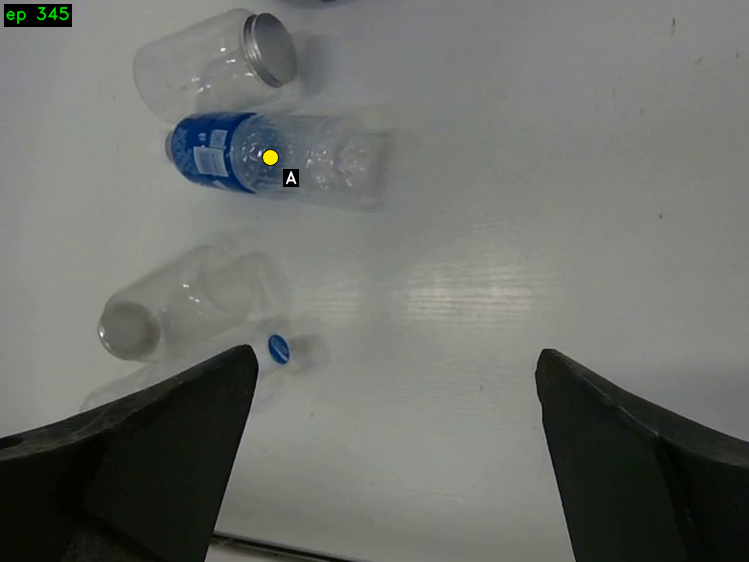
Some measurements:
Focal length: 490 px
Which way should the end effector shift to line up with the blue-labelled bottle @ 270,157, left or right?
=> Confirmed: left.
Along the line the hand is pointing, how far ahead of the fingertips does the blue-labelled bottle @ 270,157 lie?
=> It's 10.0 inches.
